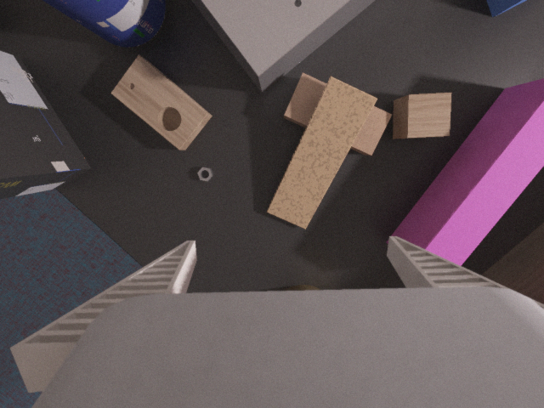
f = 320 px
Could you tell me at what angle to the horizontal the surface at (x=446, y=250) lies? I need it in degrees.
0°
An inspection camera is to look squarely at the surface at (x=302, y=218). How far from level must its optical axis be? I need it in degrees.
74°
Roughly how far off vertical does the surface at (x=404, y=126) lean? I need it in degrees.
1°
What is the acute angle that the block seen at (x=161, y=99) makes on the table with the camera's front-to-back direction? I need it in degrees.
53°
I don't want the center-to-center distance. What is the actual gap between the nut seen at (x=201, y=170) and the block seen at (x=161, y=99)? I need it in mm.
24 mm
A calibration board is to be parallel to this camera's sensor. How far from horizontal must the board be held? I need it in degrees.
10°
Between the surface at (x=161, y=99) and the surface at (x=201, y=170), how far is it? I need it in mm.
73 mm
